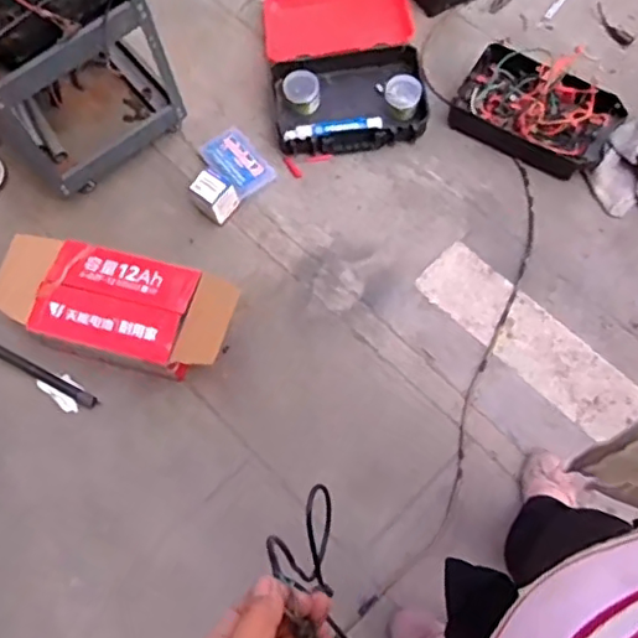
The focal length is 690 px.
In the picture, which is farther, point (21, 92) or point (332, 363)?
point (332, 363)

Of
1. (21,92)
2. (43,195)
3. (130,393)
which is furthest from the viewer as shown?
(43,195)

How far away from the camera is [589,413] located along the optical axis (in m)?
1.354

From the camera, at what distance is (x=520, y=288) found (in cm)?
145.7

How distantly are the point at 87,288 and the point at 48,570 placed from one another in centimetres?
53.9

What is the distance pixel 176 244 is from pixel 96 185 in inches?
9.79

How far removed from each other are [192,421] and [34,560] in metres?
0.386

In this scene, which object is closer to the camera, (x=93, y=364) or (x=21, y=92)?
(x=21, y=92)

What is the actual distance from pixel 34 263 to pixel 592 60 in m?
1.310

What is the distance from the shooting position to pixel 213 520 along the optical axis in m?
1.330

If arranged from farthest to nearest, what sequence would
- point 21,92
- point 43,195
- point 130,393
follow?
point 43,195 → point 130,393 → point 21,92

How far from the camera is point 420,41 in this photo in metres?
1.698

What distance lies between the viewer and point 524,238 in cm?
149.8

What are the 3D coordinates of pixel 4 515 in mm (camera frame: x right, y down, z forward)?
(-603, 377, 1313)

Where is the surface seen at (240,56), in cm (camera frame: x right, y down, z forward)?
(-18.9, -63.6, 167.6)

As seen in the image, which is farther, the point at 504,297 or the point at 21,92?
the point at 504,297

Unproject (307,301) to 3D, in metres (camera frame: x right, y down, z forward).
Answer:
(-0.024, -0.037, 1.465)

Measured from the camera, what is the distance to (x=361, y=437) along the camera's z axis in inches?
53.72

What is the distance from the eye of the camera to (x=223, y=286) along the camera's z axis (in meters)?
1.353

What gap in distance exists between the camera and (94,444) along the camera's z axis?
4.465 feet

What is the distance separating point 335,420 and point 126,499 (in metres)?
0.432

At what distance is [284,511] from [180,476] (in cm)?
21.6

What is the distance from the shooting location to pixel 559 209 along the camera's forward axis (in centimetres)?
150.7
